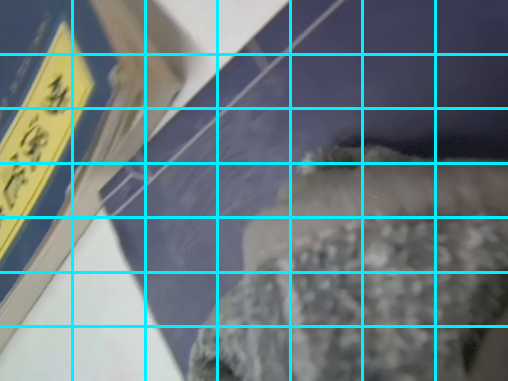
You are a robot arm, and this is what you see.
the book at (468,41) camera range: 8.7 cm
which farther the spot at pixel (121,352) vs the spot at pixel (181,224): the spot at pixel (121,352)
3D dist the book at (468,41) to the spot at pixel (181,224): 9.6 cm
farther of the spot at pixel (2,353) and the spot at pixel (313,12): the spot at pixel (2,353)
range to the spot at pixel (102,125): 14.7 cm
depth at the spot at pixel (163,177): 14.5 cm
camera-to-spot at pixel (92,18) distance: 14.8 cm
